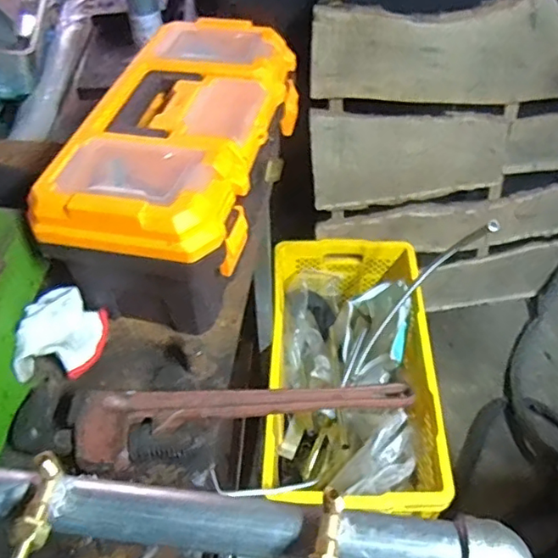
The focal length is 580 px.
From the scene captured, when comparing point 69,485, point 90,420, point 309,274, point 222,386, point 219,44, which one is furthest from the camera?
point 309,274

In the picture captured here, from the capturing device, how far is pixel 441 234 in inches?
56.55

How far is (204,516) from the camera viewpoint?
32.2 cm

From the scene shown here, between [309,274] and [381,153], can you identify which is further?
[309,274]

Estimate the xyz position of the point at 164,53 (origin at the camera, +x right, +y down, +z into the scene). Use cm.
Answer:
(-15.1, -29.8, 76.1)

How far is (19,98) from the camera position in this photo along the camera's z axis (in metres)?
1.50

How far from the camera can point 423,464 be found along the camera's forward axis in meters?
1.15

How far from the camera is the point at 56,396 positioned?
0.64 metres

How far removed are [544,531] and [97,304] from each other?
1.09 metres

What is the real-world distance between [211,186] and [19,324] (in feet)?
0.82

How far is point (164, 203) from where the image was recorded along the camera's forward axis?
1.827ft

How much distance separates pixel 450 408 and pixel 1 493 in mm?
1265

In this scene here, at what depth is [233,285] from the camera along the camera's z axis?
735 mm

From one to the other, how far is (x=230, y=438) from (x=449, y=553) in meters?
0.94

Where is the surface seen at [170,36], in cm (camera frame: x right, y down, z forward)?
(-14.5, -32.2, 76.8)

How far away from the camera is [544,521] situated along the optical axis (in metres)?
1.25

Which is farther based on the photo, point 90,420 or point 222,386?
point 222,386

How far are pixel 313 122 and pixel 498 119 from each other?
40.7 cm

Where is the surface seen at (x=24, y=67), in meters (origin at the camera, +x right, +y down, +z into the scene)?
(-0.624, -0.518, 1.415)

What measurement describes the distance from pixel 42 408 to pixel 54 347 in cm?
6.5

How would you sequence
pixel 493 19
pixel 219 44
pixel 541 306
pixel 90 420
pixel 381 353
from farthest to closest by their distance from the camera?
pixel 541 306 > pixel 381 353 > pixel 493 19 > pixel 219 44 > pixel 90 420

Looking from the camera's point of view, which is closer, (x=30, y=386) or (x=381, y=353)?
(x=30, y=386)

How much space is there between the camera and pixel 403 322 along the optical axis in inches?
49.30
